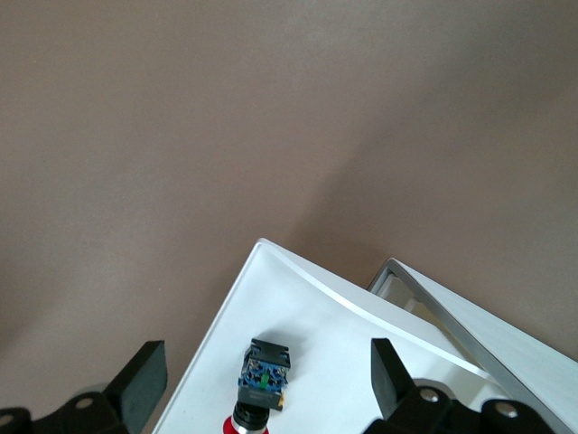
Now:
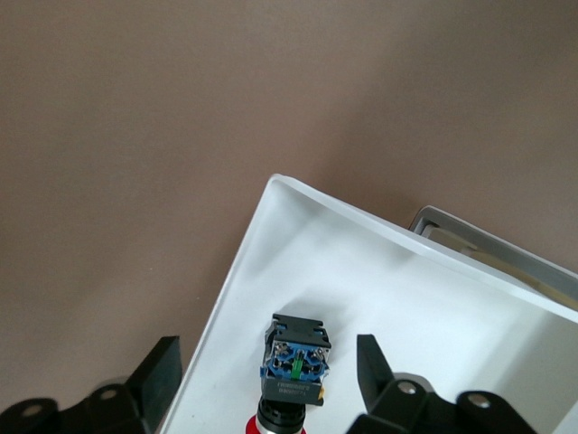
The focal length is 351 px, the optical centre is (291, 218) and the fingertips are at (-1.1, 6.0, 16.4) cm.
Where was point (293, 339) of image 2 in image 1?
[264, 359]
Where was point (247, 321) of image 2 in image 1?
[232, 342]
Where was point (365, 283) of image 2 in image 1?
[322, 322]
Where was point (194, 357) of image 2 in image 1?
[190, 366]
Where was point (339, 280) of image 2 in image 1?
[303, 318]
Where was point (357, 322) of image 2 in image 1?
[314, 350]
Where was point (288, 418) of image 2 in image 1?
[255, 417]
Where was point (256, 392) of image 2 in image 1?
[233, 396]
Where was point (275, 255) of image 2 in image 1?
[257, 296]
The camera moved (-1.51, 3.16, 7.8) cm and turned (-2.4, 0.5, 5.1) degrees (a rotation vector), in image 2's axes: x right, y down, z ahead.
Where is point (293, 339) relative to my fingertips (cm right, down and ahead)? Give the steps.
In image 1: (264, 359)
Lens distortion: small
With the camera's turn undone = (264, 359) rotated by (2.4, -0.5, -5.1) degrees = (273, 344)
Shift in x = 273 - 293 = -20 px
Pixels from centre = 273 - 291 = -18 px
Depth = (focal length * move right - pixels from centre * move ahead) / shift = (351 * (-1.51) - (-18) * 7.8) / (-20) = (-530.01 - (-140.4)) / (-20) = -389.61 / (-20) = 19.5 cm
Right of the camera = (x - centre x) * depth / focal length = (293 - 291) * 19.5 / 351 = 0.1 cm
Down from the camera = (y - centre y) * depth / focal length = (339 - 218) * 19.5 / 351 = 6.7 cm
From the fingertips = (right, down, depth) - fingertips = (0.1, 6.7, 19.5) - (-1.1, 6.0, 16.4) = (1.2, 0.7, 3.1) cm
Between the fingers? no
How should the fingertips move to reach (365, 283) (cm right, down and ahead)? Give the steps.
In image 1: (322, 322)
Lens distortion: small
With the camera's turn undone = (322, 322) rotated by (2.4, -0.5, -5.1) degrees = (327, 303)
Shift in x = 327 - 365 = -38 px
Pixels from centre = 327 - 291 = 36 px
Depth = (focal length * move right - pixels from centre * move ahead) / shift = (351 * (-1.51) - 36 * 7.8) / (-38) = (-530.01 - 280.8) / (-38) = -810.81 / (-38) = 21.3 cm
Right of the camera = (x - centre x) * depth / focal length = (365 - 291) * 21.3 / 351 = 4.5 cm
Down from the camera = (y - centre y) * depth / focal length = (283 - 218) * 21.3 / 351 = 3.9 cm
From the fingertips = (right, down, depth) - fingertips = (4.5, 3.9, 21.3) - (-1.1, 6.0, 16.4) = (5.6, -2.1, 4.9) cm
Between the fingers? no
